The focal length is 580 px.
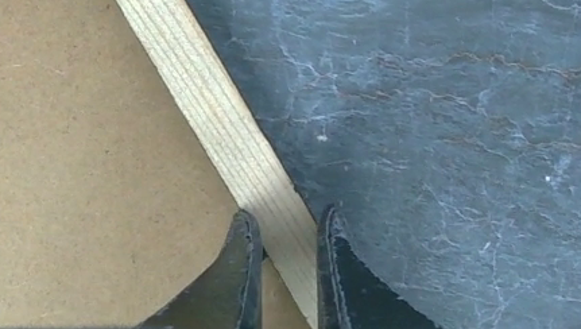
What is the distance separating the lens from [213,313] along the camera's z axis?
0.271 feet

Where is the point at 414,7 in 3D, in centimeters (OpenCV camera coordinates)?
(3.6, -4.5, 16.6)

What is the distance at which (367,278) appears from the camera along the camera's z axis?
98mm

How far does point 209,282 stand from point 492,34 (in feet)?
0.385

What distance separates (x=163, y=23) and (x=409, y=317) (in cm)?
9.5

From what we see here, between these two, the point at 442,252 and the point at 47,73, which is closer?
the point at 47,73

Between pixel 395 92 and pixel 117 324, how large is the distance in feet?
0.333

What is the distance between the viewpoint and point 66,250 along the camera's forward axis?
0.158 m

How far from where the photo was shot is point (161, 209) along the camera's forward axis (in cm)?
15.8

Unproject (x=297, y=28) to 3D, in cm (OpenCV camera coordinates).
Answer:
(0.2, -3.8, 16.5)

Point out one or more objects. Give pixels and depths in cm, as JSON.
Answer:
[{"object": "rail", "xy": [167, 35], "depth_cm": 14.3}]

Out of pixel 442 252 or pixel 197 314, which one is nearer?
pixel 197 314

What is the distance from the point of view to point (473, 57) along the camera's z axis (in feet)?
0.554

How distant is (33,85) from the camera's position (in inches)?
5.98

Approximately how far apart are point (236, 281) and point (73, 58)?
0.284ft

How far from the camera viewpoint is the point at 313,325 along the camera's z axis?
158 millimetres

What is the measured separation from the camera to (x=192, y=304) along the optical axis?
0.087 meters

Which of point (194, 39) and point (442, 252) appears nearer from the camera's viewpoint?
point (194, 39)
